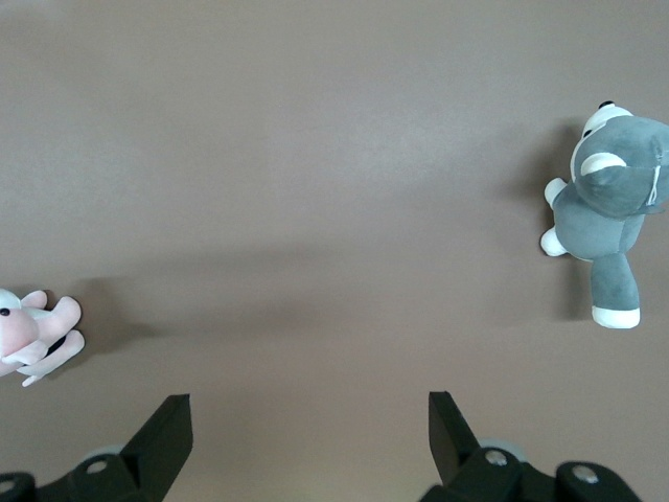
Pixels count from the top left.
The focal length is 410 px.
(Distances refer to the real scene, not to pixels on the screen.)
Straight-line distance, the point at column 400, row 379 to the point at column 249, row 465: 11.4 inches.
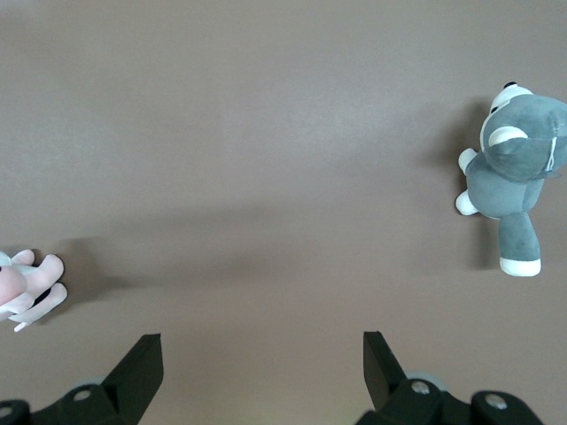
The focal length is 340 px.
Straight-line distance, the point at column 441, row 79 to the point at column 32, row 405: 37.9 inches.
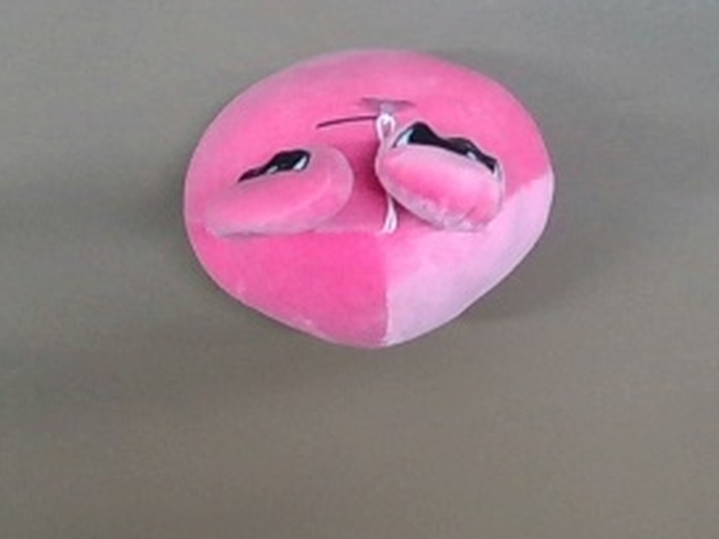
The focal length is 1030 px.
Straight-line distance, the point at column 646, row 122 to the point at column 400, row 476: 10.4 inches.
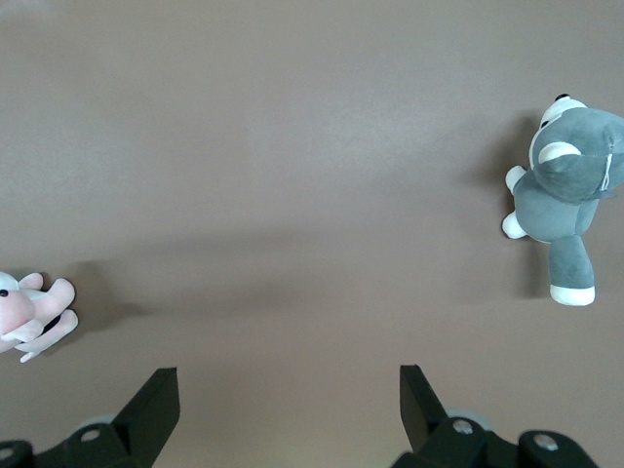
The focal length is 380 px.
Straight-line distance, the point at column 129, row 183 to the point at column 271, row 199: 9.0 inches.
